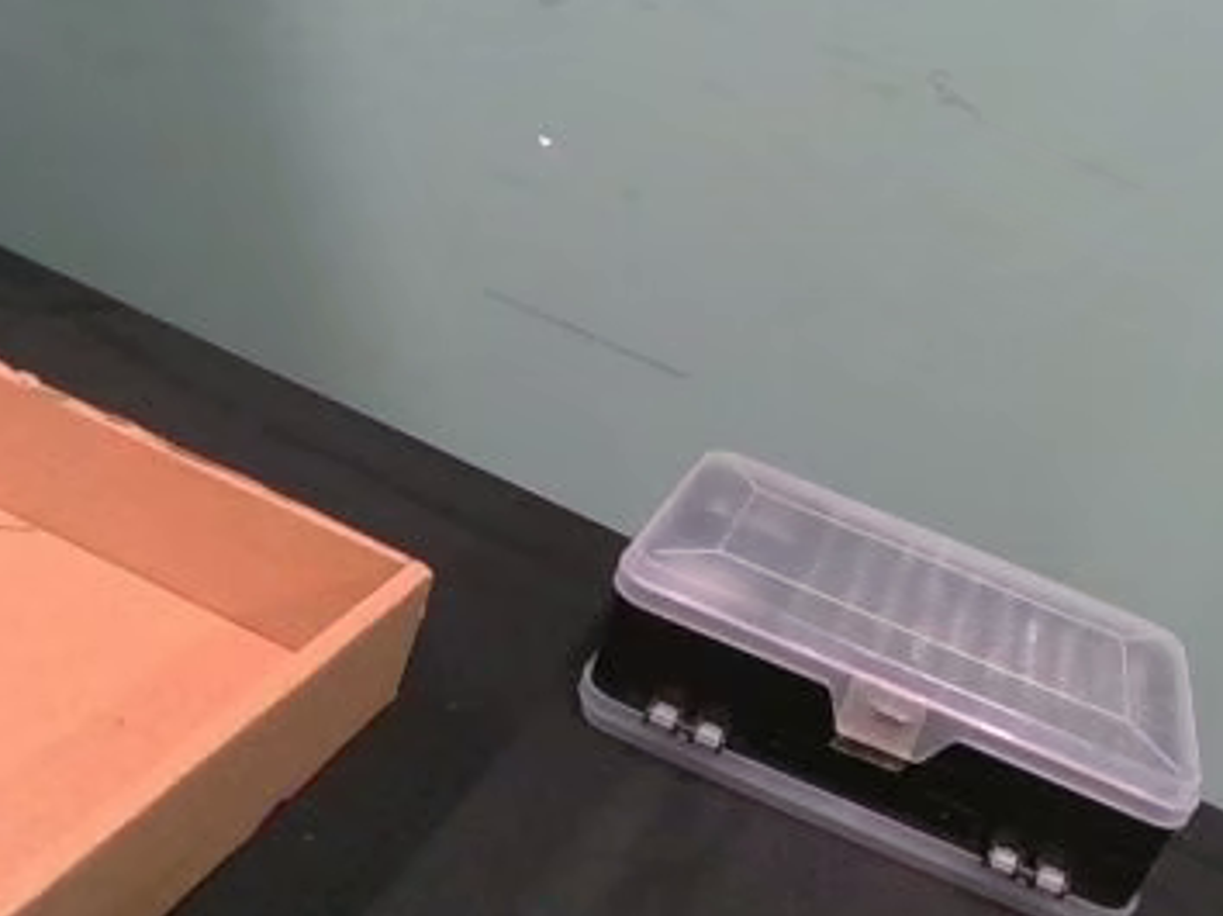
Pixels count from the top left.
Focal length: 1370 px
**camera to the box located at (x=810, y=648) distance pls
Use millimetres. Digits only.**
337

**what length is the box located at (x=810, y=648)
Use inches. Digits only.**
6.0

